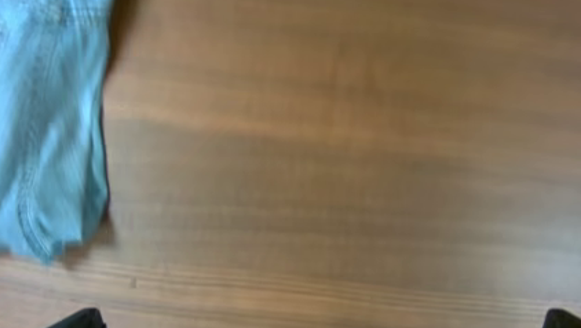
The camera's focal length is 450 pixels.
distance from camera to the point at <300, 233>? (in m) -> 0.386 m from the camera.
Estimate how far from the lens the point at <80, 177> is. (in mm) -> Close to 357 mm.
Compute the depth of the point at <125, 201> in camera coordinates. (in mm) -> Close to 377 mm.
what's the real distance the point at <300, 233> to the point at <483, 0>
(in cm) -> Approximately 30.5 cm.
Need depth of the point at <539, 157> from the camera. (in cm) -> Looks like 42.2 cm.
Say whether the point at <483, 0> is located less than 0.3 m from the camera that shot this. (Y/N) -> N.
